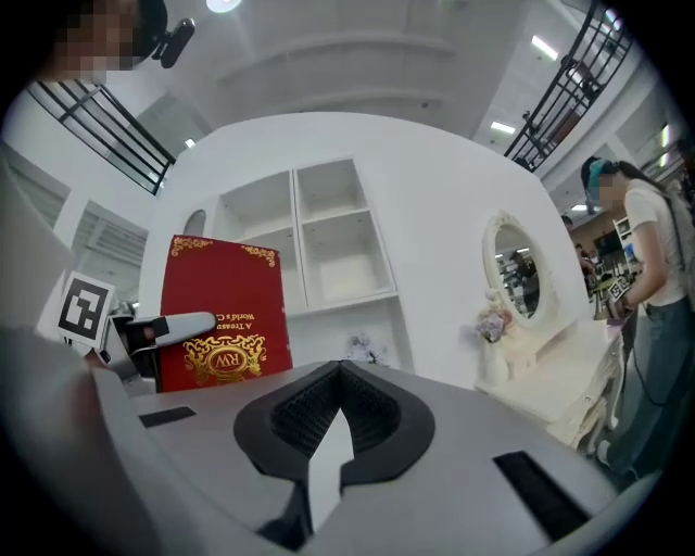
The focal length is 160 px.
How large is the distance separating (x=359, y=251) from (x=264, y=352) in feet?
2.135

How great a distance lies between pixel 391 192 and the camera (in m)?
0.868

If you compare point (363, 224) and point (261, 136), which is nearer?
point (363, 224)

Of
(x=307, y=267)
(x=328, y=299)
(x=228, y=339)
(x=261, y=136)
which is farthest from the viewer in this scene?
(x=261, y=136)

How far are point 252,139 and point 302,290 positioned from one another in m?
1.654

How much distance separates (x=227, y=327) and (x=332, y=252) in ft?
2.107

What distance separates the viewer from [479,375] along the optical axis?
58.7 centimetres

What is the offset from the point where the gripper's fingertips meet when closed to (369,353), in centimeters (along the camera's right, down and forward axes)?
(8.8, 20.4, 41.6)

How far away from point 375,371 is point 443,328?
73.6 cm

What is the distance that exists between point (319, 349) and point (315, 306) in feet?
0.952

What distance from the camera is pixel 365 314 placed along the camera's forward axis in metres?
0.708

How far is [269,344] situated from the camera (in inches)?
8.58

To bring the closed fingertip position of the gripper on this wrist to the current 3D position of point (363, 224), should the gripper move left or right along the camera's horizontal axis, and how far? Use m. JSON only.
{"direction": "right", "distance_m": 0.078}

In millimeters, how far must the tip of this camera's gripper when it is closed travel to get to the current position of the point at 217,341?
171

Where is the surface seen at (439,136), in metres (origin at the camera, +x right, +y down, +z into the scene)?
(0.787, -1.189, 1.016)

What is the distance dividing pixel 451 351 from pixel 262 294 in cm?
79.1

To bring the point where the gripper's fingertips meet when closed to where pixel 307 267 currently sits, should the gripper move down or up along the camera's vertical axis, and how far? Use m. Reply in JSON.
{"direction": "up", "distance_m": 0.086}

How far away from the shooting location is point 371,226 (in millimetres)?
589

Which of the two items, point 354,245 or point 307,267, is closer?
point 307,267

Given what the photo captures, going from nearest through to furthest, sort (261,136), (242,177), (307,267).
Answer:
(307,267) < (242,177) < (261,136)

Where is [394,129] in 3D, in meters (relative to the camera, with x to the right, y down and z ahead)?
(0.401, -1.209, 1.046)

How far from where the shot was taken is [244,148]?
3.658 feet

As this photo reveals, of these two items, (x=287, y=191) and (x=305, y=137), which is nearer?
(x=287, y=191)

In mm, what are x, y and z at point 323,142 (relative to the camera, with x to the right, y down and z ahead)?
(-170, -1014, 1028)

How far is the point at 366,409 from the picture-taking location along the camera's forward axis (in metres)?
0.078

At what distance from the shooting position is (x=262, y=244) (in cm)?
64.7

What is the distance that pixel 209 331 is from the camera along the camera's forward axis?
167 millimetres
